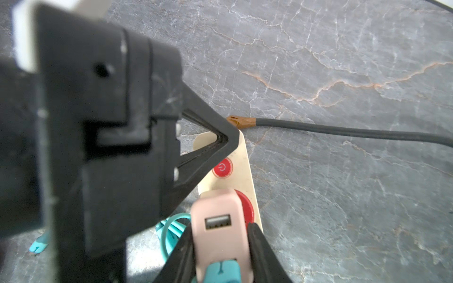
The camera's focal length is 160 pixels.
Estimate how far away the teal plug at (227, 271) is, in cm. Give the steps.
Real size ~ 1.5 cm
Opposite edges: (205, 271), (240, 271)
Size in the image = 240 - 205 = 35 px
Distance from the camera = focal length * real size / size in the image = 160 * 1.5 / 35 = 6.9 cm
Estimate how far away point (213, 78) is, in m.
0.181
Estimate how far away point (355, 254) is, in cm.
13.8
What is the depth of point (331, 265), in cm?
13.8
